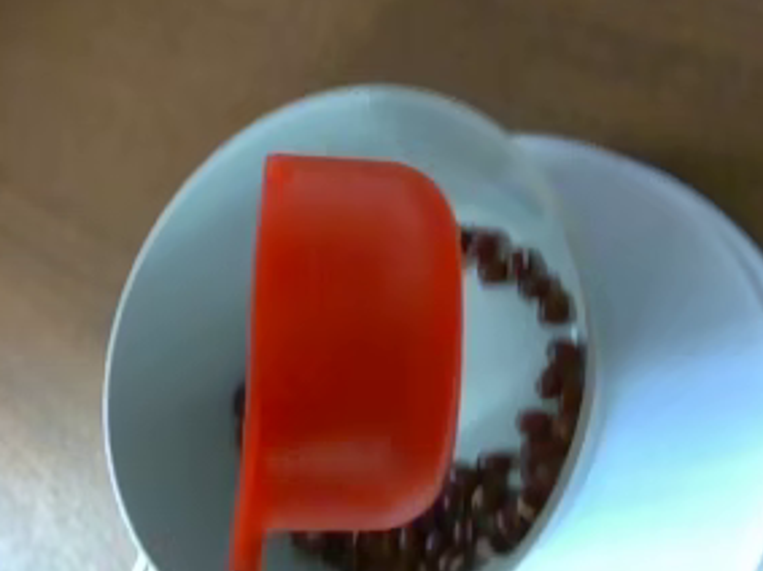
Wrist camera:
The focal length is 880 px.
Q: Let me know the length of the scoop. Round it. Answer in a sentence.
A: It's about 6 cm long.
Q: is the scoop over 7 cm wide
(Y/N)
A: N
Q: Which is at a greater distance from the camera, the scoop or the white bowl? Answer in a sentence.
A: The white bowl is the more distant one.
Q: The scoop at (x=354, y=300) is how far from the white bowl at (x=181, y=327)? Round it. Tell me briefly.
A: approx 11 cm
